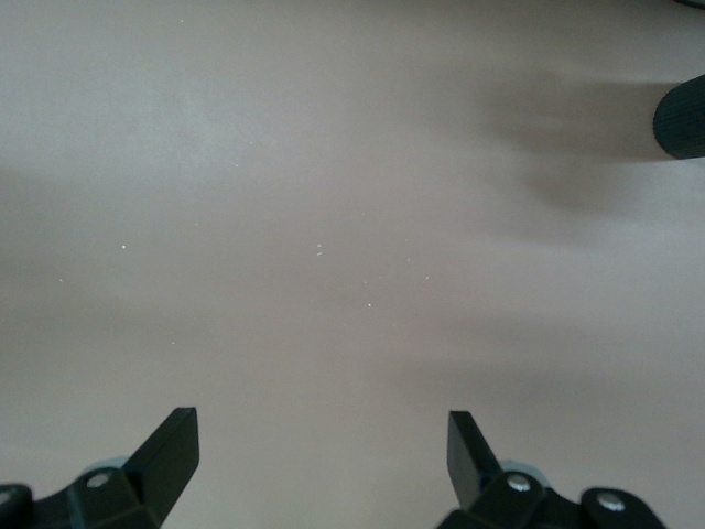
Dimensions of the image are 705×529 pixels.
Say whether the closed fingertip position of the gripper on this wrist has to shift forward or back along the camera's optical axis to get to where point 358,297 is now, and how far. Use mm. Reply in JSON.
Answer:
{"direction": "forward", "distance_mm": 416}

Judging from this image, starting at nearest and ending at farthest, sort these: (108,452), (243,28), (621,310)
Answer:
(243,28)
(621,310)
(108,452)

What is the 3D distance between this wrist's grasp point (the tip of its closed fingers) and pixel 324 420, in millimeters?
470

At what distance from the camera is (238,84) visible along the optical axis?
21.48 inches

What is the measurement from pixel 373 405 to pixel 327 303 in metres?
0.159

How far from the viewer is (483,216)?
562 millimetres

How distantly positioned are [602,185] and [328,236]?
0.364 meters

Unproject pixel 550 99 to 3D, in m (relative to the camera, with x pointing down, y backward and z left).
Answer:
(-0.213, -0.541, -0.249)

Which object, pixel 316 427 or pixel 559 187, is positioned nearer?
pixel 559 187

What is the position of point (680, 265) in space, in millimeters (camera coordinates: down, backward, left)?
(-2, -566, -435)

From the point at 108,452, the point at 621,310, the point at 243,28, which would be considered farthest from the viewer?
the point at 108,452

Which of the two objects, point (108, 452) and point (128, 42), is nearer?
point (128, 42)

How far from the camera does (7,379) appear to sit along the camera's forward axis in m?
0.605

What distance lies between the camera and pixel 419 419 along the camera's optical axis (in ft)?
1.974

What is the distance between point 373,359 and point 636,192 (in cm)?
41.2

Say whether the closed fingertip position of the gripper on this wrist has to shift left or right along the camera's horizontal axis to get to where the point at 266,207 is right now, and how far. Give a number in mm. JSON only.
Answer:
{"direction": "left", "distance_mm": 108}

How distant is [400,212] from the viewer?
0.563m

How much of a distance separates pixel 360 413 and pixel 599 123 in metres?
0.501

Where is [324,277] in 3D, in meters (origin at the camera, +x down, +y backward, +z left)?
(0.015, -0.577, 0.042)

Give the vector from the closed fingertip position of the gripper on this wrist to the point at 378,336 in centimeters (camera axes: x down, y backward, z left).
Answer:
(3.7, -42.3, -4.2)

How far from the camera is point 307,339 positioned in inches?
23.19

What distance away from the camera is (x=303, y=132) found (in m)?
0.552

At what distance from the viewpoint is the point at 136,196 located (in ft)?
1.861

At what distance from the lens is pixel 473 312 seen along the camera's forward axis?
0.580 m

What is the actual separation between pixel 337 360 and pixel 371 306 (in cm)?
9.0

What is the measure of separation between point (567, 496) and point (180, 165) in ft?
2.347
